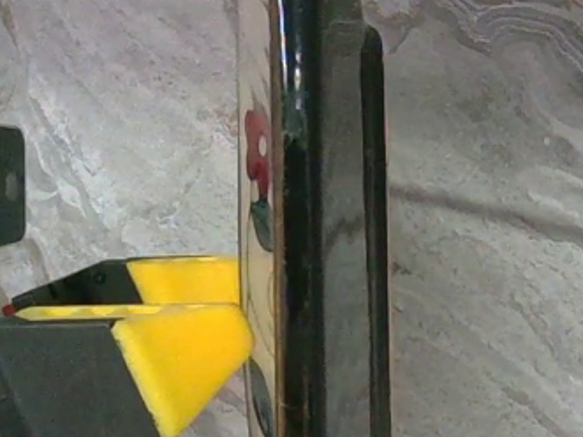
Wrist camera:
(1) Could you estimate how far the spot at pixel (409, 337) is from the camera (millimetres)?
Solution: about 280 mm
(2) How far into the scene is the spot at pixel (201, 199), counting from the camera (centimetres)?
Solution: about 34.8 cm
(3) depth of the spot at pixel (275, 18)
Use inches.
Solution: about 3.1 in
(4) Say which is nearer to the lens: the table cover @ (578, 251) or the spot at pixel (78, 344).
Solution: the spot at pixel (78, 344)
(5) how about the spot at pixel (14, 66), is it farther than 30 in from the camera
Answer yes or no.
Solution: no
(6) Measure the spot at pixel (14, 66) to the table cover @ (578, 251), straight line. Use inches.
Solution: about 13.9 in
